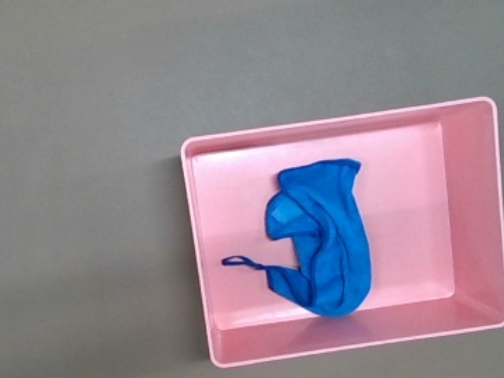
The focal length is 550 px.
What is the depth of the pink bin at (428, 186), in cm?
59.3
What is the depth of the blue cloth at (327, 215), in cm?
64.7
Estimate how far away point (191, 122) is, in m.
0.638
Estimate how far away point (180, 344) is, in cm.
67.3
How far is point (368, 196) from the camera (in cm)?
64.8
